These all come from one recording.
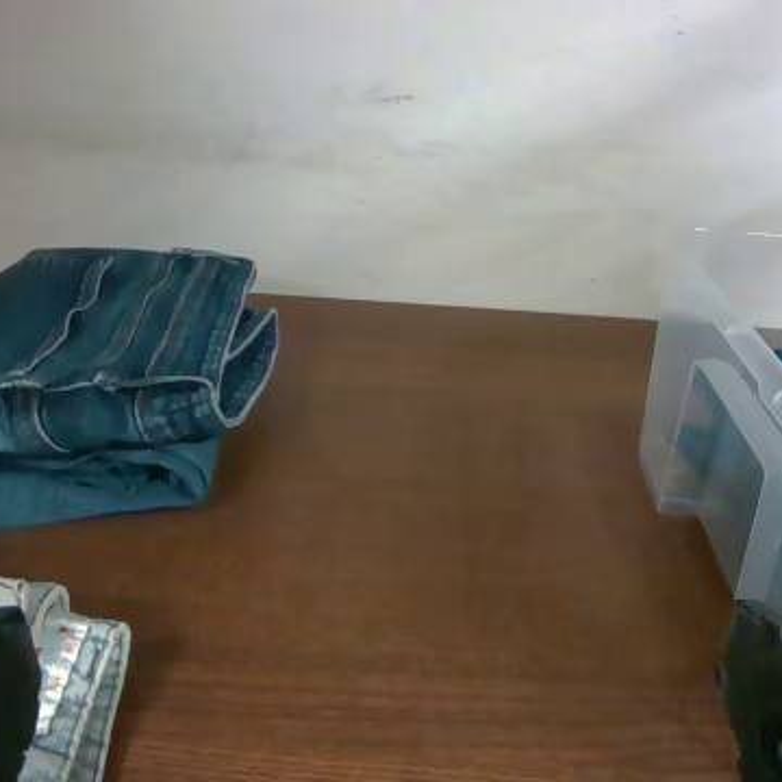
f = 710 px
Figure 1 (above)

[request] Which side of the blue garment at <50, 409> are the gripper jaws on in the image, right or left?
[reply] right
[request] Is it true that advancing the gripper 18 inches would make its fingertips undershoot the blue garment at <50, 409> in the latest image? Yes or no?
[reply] no
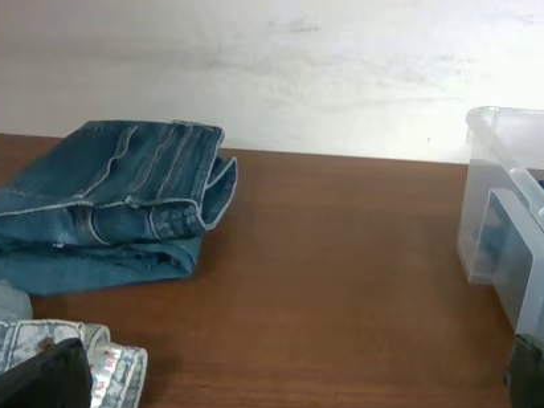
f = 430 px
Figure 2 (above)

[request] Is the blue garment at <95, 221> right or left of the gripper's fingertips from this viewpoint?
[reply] left
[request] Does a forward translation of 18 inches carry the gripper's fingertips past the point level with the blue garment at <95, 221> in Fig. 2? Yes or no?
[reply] yes
